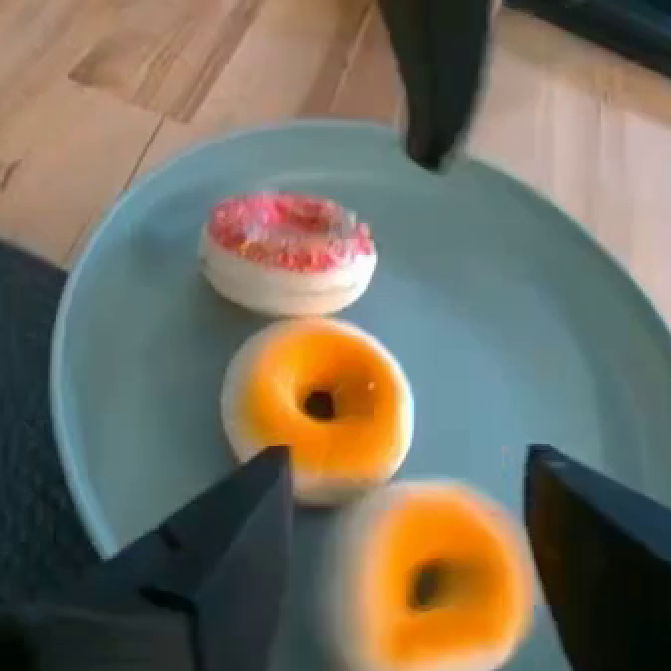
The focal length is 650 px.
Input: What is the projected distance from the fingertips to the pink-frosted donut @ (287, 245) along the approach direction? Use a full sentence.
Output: Counting only the direction the gripper points, the pink-frosted donut @ (287, 245) is ahead of the jaw tips by 7.2 cm.
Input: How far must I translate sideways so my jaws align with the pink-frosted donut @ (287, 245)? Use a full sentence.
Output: Laterally, the pink-frosted donut @ (287, 245) lies away from the gripper tips by 2.8 cm left.
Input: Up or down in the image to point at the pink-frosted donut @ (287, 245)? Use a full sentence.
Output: For the fingers to point right at the pink-frosted donut @ (287, 245), the wrist-cam view says move up.
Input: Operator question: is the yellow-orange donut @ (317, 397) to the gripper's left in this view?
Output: Yes.
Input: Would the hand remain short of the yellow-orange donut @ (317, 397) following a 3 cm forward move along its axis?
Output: Yes.
